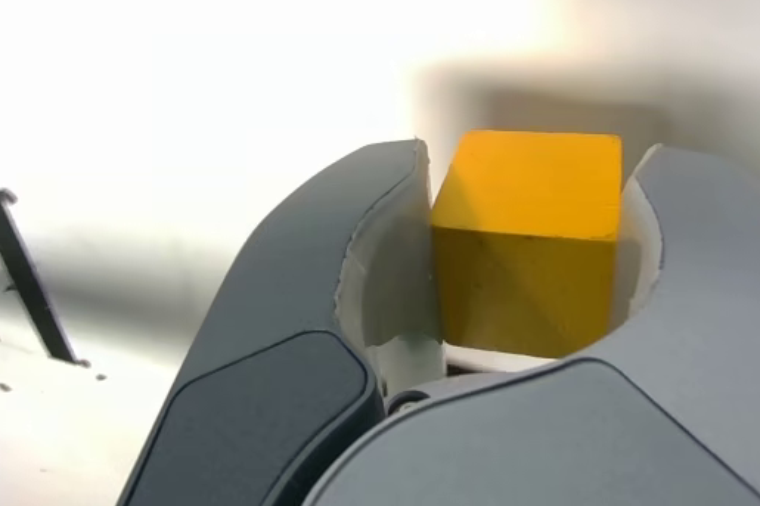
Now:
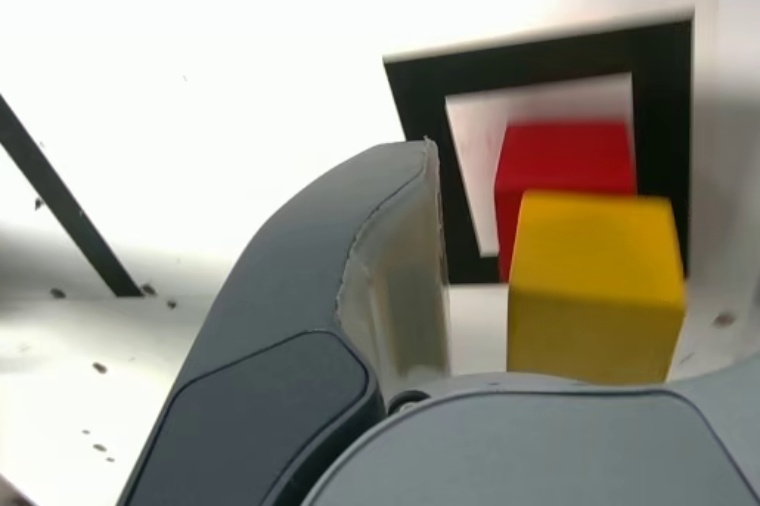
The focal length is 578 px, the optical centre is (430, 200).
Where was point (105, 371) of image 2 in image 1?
[9, 390]
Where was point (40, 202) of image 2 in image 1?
[12, 288]
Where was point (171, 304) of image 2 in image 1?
[101, 377]
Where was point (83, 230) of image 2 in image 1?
[42, 314]
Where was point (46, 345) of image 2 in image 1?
out of view
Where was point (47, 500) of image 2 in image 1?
out of view
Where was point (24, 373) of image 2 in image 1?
out of view
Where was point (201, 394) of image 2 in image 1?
on the gripper
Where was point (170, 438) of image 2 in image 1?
on the gripper
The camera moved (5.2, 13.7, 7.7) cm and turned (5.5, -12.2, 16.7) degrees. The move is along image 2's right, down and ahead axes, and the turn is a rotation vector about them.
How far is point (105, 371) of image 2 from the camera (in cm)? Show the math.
Same point in image 1: (9, 390)
Lens distortion: small
With the camera's turn undone = (9, 390) rotated by (-5.5, 12.2, -16.7) degrees = (231, 518)
Parallax in y = 518 - 371 = 147 px
Pixels from centre = 518 - 200 = 318 px
Depth = (focal length * move down - pixels from centre * move ahead) / parallax = (578 * 13.7 - 318 * 7.7) / 147 = (7918.6 - 2448.6) / 147 = 5470 / 147 = 37.2 cm
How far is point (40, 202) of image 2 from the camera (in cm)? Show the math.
Same point in image 1: (12, 288)
Lens distortion: small
With the camera's turn undone = (12, 288) rotated by (-5.5, 12.2, -16.7) degrees = (212, 423)
Parallax in y = 423 - 202 = 221 px
Pixels from centre = 423 - 200 = 223 px
Depth = (focal length * move down - pixels from centre * move ahead) / parallax = (578 * 13.7 - 223 * 7.7) / 221 = (7918.6 - 1717.1) / 221 = 6201.5 / 221 = 28.1 cm
